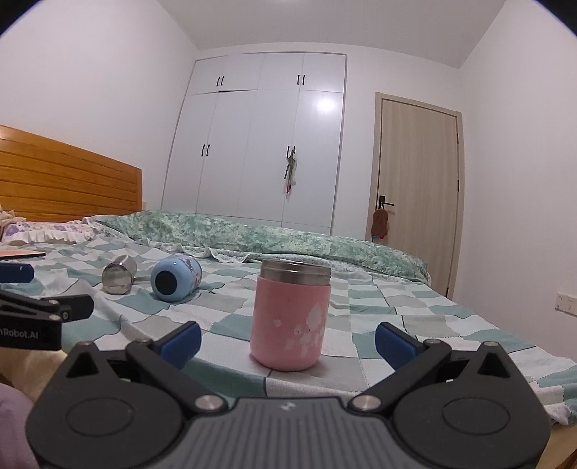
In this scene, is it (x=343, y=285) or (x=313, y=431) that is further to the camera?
(x=343, y=285)

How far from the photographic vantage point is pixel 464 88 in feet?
6.434

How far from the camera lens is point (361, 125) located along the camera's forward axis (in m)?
2.237

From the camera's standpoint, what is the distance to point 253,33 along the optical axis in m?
2.116

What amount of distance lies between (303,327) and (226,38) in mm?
3282

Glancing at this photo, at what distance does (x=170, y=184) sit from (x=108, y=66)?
1440 mm

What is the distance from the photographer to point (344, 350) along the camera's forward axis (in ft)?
1.110

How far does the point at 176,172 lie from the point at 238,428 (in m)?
2.899

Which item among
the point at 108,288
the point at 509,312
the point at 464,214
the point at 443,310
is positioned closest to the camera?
the point at 108,288

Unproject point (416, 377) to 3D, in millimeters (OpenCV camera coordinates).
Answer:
(36, 34, 66)

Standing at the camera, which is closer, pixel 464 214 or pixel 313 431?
pixel 313 431

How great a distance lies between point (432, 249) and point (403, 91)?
1601mm

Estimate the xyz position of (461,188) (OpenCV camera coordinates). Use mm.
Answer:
(1620, -676, 2136)

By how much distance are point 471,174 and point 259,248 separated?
2149 mm

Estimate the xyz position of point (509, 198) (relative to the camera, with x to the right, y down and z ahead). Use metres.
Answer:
(1.583, -0.445, 1.433)

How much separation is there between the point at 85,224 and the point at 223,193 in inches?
58.25

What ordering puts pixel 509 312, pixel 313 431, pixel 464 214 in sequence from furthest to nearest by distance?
pixel 464 214 → pixel 509 312 → pixel 313 431

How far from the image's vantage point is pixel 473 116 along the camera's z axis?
187.5 centimetres

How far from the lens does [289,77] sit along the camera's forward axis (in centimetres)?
228.8

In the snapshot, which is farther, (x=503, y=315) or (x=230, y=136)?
(x=230, y=136)

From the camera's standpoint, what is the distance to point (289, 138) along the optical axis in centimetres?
233.7

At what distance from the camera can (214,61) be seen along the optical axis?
93.60 inches

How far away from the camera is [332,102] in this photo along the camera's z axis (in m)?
2.254
